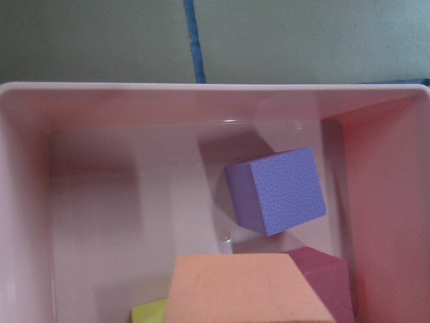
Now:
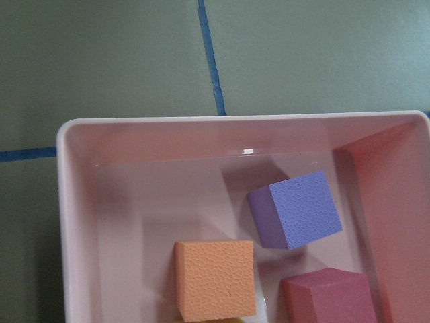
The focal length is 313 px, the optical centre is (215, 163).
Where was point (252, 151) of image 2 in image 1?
[233, 118]
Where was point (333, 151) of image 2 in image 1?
[322, 120]
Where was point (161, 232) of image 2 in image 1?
[127, 210]
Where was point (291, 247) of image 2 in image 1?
[269, 234]
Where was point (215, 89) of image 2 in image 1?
[192, 44]
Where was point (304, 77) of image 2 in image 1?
[295, 33]
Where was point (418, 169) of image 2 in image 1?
[413, 149]
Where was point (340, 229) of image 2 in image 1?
[324, 213]
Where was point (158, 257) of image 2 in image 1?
[124, 238]
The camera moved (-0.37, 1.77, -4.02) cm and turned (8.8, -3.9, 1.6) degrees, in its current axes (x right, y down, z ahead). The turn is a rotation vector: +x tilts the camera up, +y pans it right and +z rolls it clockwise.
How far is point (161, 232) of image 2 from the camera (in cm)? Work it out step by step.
In image 1: (127, 210)
Lens distortion: small
Without the rotation = (127, 210) rotated by (-8.8, 3.9, -1.6) degrees = (149, 262)
Disparity in y = 262 - 232 = 30 px
Pixels from centre = 262 - 163 = 99 px
Depth = (focal length * move down - pixels from centre * move ahead) / disparity = (313 * 1.77 - 99 * (-4.02)) / 30 = (554.01 - (-397.98)) / 30 = 951.99 / 30 = 31.7 cm
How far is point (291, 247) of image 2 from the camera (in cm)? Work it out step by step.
In image 1: (269, 234)
Lens distortion: small
Without the rotation = (269, 234) rotated by (-8.8, 3.9, -1.6) degrees = (297, 286)
Disparity in y = 286 - 247 = 39 px
Pixels from centre = 286 - 163 = 123 px
Depth = (focal length * move down - pixels from centre * move ahead) / disparity = (313 * 1.77 - 123 * (-4.02)) / 39 = (554.01 - (-494.46)) / 39 = 1048.47 / 39 = 26.9 cm
